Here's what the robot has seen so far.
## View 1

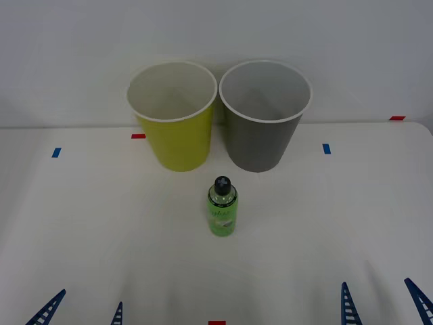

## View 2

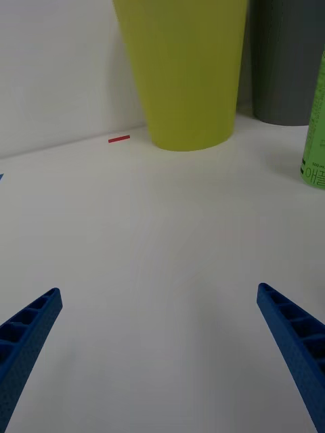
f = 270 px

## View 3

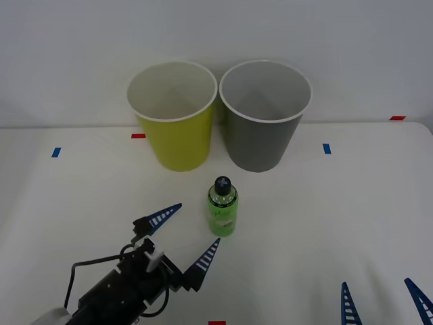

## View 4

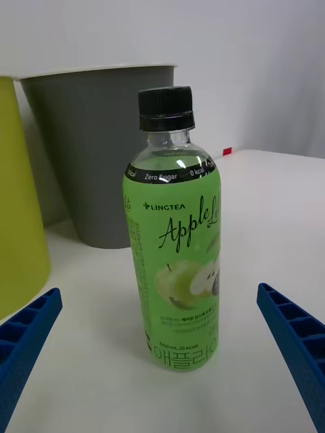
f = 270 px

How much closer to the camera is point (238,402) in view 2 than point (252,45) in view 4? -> 0.525 meters
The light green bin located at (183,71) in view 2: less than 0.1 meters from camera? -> no
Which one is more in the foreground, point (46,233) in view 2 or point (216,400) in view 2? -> point (216,400) in view 2
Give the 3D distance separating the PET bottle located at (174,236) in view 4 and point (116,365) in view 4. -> 0.137 meters
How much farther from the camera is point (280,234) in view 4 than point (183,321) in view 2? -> 0.182 meters
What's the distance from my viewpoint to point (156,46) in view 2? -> 0.355 meters
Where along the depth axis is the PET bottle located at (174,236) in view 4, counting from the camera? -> 0.156 meters
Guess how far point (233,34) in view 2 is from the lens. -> 0.361 meters
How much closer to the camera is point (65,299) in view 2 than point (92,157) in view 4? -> 0.083 meters
